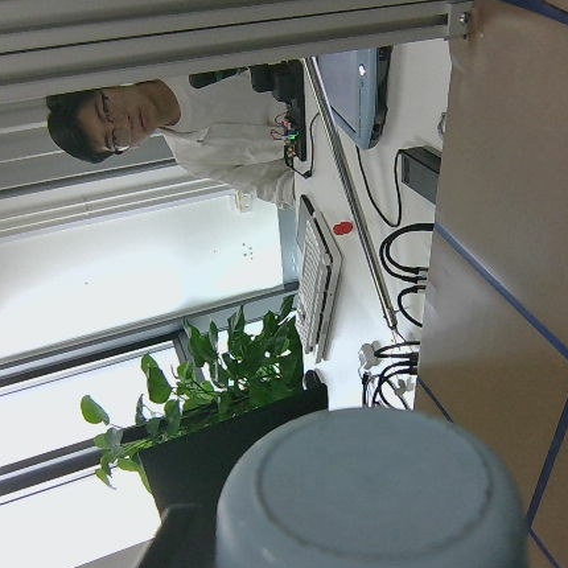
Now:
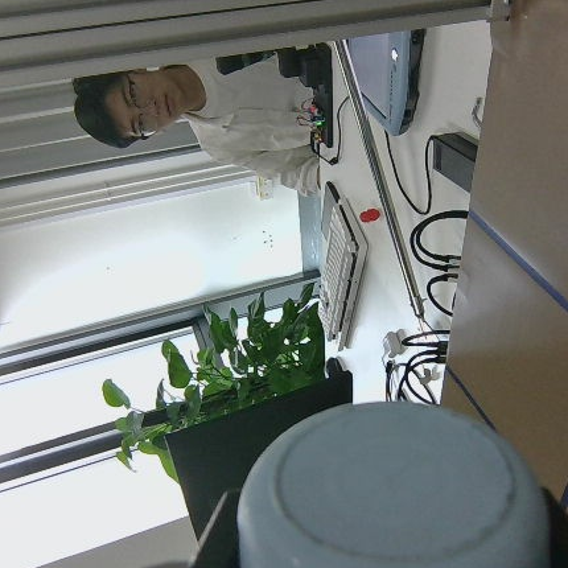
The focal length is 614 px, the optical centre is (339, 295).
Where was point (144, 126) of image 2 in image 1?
[118, 140]
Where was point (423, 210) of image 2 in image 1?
[393, 223]
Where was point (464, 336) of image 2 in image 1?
[433, 347]
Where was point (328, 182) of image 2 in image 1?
[302, 196]
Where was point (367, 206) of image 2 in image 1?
[341, 219]
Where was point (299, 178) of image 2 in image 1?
[275, 192]
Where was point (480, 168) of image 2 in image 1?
[443, 181]
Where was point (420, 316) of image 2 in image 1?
[393, 328]
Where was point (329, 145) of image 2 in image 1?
[303, 159]
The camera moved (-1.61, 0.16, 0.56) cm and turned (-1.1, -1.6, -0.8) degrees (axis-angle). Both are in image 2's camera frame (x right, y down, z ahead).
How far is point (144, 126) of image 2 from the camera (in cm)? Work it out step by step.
In image 1: (118, 140)
Lens distortion: small
With the camera's turn undone = (118, 140) rotated by (1.1, 1.6, 0.8) degrees = (138, 126)
Disparity in x = 138 - 144 = -6 px, too small to triangulate
Estimated depth: about 143.9 cm
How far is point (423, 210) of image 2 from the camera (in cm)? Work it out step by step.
In image 1: (393, 223)
Lens distortion: small
With the camera's turn undone = (393, 223) rotated by (1.1, 1.6, 0.8) degrees = (412, 212)
Disparity in x = 412 - 423 = -11 px
Pixels from centre = 412 - 339 = 73 px
Depth = (focal length * move right - pixels from centre * move ahead) / disparity = (614 * (-1.61) - 73 * 0.56) / (-11) = (-988.54 - 40.88) / (-11) = -1029.42 / (-11) = 93.6 cm
